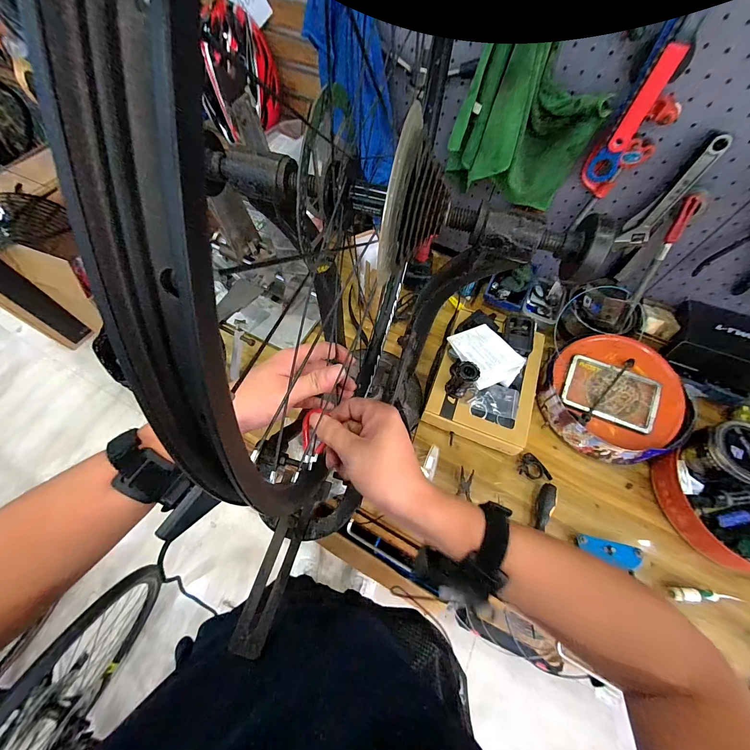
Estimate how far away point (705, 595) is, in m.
0.58
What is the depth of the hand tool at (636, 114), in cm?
55.6
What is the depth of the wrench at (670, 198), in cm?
61.1
